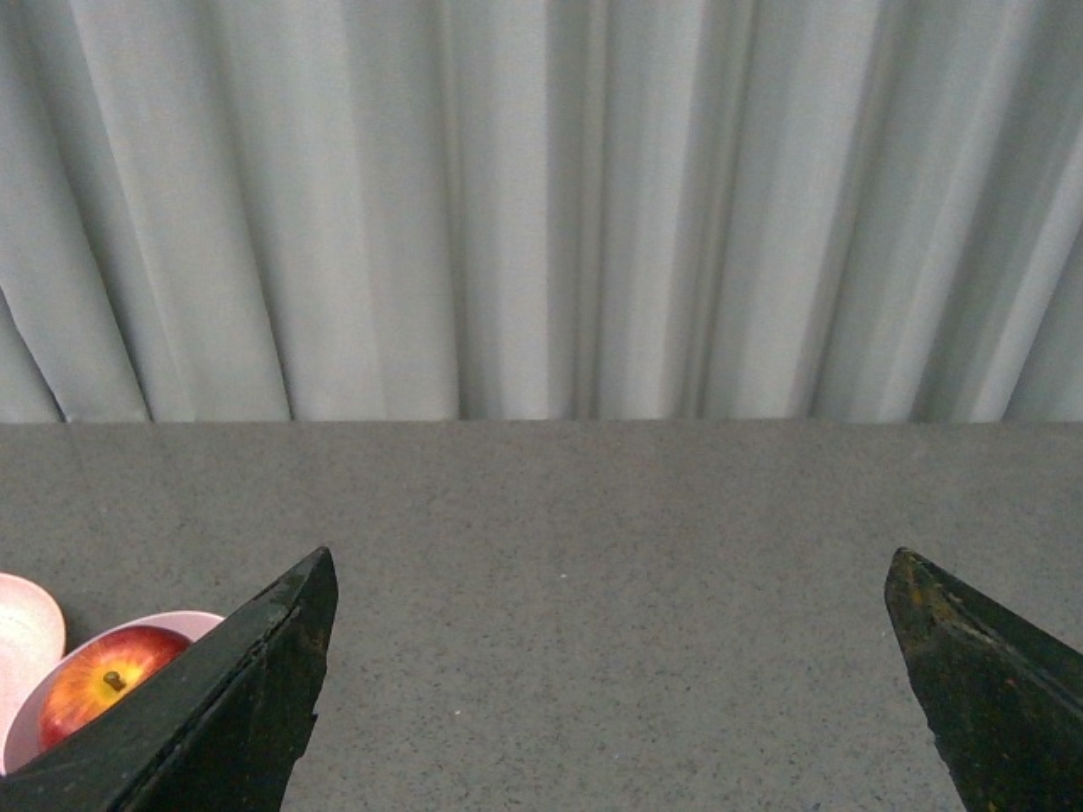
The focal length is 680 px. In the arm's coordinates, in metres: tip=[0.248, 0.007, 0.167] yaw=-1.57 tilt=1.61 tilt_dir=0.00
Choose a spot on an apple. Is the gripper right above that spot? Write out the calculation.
Apple: pixel (98, 675)
Where the gripper would land: below the picture
Error right in the picture ≈ -0.242 m
Error up in the picture ≈ 0.165 m
Picture right, in the arm's axes = (cos(yaw), sin(yaw)) = (cos(-1.57), sin(-1.57)) = (0.001, -1.000)
Picture up, in the arm's axes = (-sin(yaw), cos(yaw)) = (1.000, 0.001)
Move = error right × picture right + error up × picture up = -0.242 × (0.001, -1.000) + 0.165 × (1.000, 0.001) = (0.165, 0.242) m
Target = tip + move = (0.248, 0.007) + (0.165, 0.242) = (0.413, 0.249) m
Length of the move = √(0.165² + 0.242²) = 0.293 m
Lined up (within 0.02 m)? 0.293 ≥ 0.02, so no
